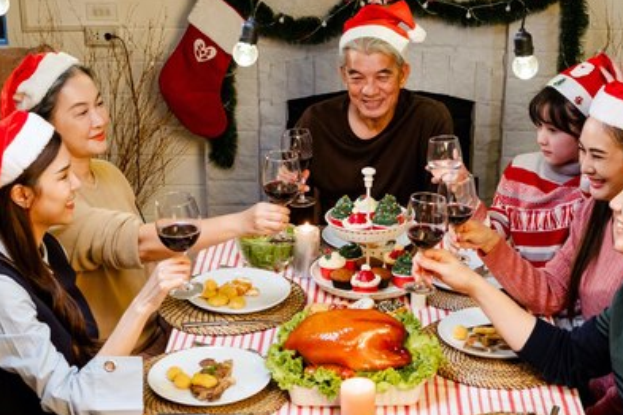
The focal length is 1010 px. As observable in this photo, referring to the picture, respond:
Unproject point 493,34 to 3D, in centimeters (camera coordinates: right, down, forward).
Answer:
(82, -78, 453)

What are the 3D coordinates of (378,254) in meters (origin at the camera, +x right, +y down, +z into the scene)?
(0.17, 0.12, 2.63)

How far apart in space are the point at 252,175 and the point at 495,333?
9.07 feet

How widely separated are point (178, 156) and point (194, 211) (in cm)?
286

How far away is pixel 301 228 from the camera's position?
103 inches

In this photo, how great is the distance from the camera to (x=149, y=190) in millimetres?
4968

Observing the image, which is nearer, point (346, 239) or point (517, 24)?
point (346, 239)

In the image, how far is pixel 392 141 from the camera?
3.38 metres

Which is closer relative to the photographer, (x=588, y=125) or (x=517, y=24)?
(x=588, y=125)

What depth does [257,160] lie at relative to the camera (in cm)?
478

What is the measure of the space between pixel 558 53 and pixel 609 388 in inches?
99.9

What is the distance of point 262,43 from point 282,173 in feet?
7.68

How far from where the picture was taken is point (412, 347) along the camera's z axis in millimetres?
2018

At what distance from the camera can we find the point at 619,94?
2.28m

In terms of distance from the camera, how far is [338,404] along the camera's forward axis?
195 cm

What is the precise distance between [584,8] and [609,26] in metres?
0.24

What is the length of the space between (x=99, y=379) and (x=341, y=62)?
168 centimetres

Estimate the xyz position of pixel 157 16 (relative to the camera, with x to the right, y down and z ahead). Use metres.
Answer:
(-0.70, -0.88, 4.74)

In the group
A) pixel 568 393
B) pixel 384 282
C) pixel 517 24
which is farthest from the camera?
pixel 517 24

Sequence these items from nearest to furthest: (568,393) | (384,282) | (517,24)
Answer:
(568,393) → (384,282) → (517,24)

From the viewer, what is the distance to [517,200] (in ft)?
9.39

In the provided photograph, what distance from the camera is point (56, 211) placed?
2189 millimetres

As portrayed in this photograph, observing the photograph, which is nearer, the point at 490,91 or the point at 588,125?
the point at 588,125
